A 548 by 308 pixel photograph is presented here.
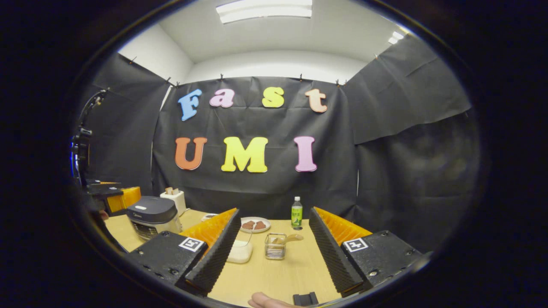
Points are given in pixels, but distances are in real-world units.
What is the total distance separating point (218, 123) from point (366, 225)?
151.5 centimetres

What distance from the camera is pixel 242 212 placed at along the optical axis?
937mm

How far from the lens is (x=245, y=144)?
104.2cm

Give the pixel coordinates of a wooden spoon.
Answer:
(292, 237)

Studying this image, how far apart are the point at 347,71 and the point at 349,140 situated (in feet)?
4.778

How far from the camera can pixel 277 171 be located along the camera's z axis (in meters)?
1.000

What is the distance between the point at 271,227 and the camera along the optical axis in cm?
70.4

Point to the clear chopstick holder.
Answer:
(274, 247)

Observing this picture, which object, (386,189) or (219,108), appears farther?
(219,108)

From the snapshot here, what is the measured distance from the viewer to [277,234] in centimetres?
46.7

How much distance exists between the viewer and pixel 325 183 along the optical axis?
993mm

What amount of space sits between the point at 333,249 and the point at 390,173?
0.928m

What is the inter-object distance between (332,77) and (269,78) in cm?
72.3

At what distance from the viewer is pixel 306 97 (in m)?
1.112

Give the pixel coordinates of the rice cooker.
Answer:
[151,215]

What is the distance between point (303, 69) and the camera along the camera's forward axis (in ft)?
4.903

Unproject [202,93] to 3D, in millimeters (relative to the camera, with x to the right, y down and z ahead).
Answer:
(-697, -697, 1064)

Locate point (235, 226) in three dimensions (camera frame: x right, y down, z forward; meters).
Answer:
(-0.040, 0.081, 0.122)

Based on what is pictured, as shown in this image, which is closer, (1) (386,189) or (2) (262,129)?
(1) (386,189)

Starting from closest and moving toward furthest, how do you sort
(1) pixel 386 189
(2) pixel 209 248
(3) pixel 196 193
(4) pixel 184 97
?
(2) pixel 209 248 → (1) pixel 386 189 → (3) pixel 196 193 → (4) pixel 184 97
